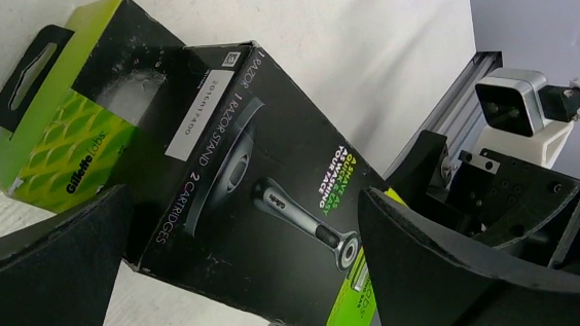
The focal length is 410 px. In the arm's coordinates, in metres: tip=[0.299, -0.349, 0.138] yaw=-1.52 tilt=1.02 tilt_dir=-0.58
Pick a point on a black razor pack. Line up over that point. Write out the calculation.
Black razor pack: pixel (273, 189)
Going straight down, the gripper lands at: (228, 188)
Error right in the image ~ 0.024 m
Error up in the image ~ -0.004 m
Image right, in the arm's axes = (cos(yaw), sin(yaw)) = (cos(-1.52), sin(-1.52)) = (0.051, -0.999)
Image up, in the arm's axes = (-sin(yaw), cos(yaw)) = (0.999, 0.051)
Move = error right * image right + error up * image up = 0.024 * (0.051, -0.999) + (-0.004) * (0.999, 0.051) = (-0.003, -0.024) m
New position = tip + move = (0.299, -0.349) + (-0.003, -0.024) = (0.296, -0.373) m
Distance to move = sqrt((-0.003)**2 + (-0.024)**2) = 0.024 m
Lined up before moving (within 0.02 m)? 0.024 >= 0.02, so no
